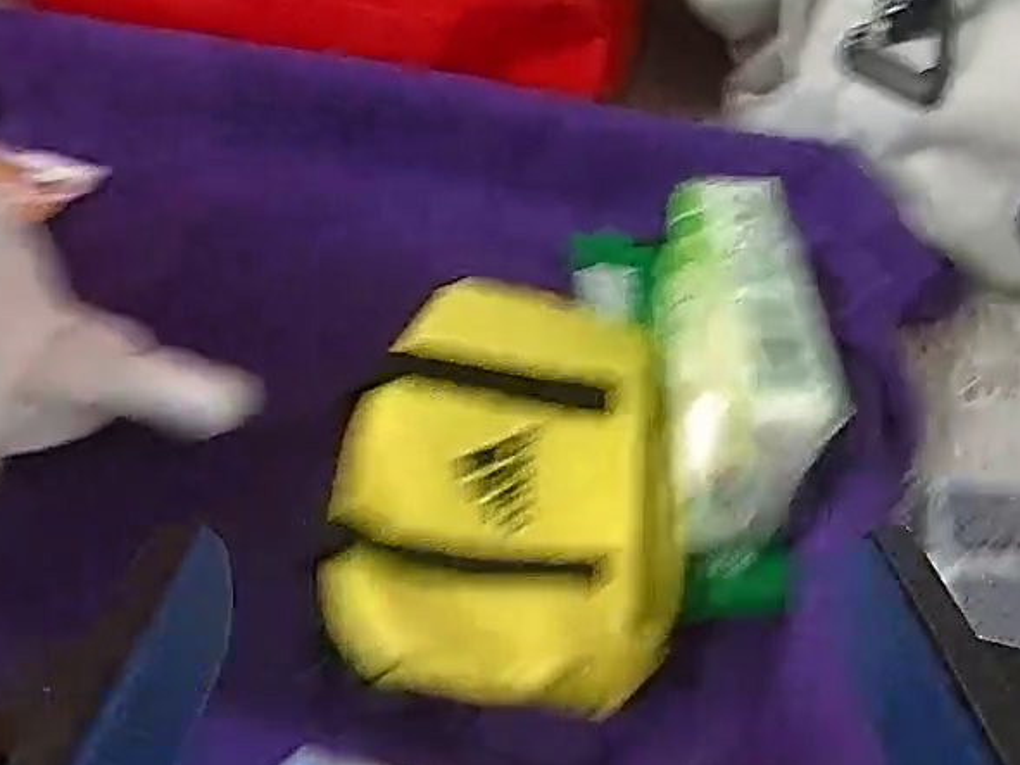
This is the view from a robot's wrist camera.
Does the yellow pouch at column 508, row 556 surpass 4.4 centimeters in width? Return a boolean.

true

